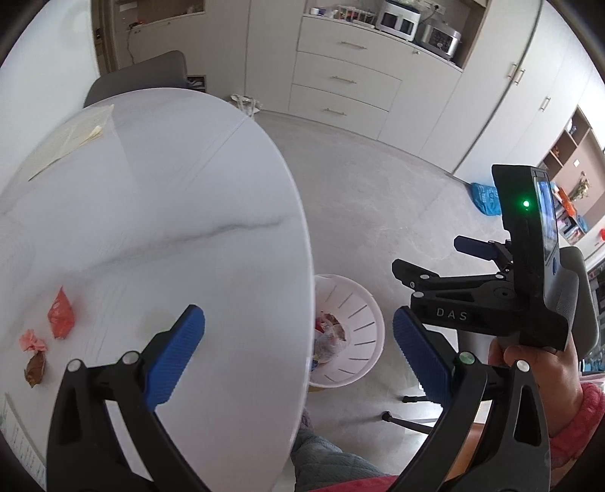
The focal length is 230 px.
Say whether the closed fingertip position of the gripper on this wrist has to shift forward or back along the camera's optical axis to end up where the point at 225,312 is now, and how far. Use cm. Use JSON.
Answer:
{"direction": "forward", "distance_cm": 11.0}

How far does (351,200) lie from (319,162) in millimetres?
377

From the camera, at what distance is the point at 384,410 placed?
810mm

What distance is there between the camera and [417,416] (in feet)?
2.599

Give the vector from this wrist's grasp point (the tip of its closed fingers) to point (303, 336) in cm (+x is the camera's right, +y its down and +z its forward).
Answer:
(0.6, 6.2, 11.0)

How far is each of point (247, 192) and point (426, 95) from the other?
172.9 cm

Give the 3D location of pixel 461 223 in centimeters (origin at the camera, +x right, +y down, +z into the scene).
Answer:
(126.7, -18.2, 148.4)

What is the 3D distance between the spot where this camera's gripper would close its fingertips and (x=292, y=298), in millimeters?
132

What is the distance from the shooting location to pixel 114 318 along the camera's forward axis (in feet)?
0.681

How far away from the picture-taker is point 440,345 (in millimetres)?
74

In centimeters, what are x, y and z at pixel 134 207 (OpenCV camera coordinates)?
(-25.1, -6.0, 28.9)

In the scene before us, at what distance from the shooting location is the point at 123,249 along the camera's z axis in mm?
254

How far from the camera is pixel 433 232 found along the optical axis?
1377 mm

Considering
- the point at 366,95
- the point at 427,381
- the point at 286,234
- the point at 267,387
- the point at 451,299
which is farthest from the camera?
the point at 366,95

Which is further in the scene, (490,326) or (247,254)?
(247,254)

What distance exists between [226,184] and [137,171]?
0.183 metres

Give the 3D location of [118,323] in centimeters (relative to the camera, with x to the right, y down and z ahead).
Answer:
(-21.7, 9.2, 20.7)

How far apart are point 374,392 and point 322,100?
1955mm

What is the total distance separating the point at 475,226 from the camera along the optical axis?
4.958ft

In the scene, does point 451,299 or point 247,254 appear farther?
point 247,254

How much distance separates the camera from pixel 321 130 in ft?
5.740

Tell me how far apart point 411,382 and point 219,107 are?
4.263 ft

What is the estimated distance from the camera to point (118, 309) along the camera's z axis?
21.5 cm

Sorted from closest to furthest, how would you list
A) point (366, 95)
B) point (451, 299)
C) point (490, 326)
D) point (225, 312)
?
1. point (490, 326)
2. point (451, 299)
3. point (225, 312)
4. point (366, 95)

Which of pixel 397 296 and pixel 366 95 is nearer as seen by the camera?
pixel 397 296

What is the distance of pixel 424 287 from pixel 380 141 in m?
1.963

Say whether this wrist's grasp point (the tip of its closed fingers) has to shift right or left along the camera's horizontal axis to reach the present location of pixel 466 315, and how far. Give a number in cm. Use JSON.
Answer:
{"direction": "right", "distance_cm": 10.4}
